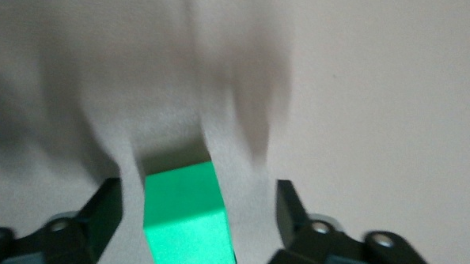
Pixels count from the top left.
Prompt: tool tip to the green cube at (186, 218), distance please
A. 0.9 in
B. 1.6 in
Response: B

